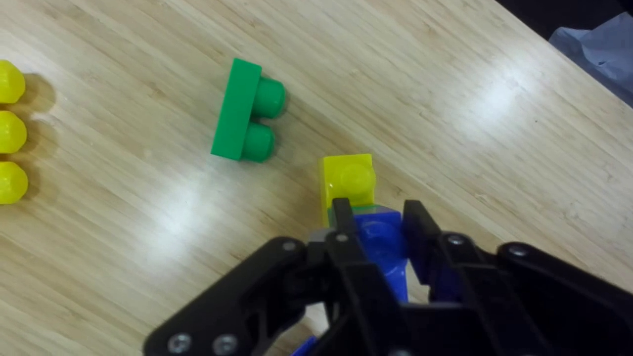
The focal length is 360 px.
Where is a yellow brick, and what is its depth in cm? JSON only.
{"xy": [346, 171], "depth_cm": 22.6}
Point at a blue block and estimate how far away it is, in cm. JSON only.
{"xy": [379, 219], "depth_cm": 17.5}
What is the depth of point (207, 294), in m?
0.10
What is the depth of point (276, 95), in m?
0.24
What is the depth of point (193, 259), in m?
0.26
